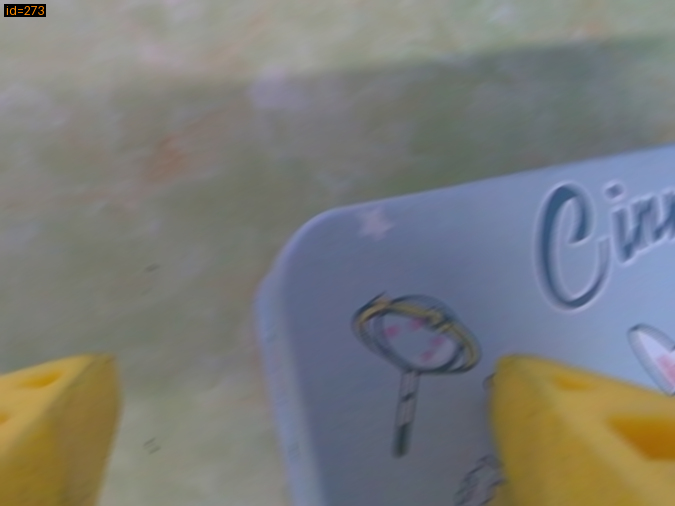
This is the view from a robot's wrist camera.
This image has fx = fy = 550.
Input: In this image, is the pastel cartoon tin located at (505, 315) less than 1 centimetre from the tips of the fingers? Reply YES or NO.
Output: NO
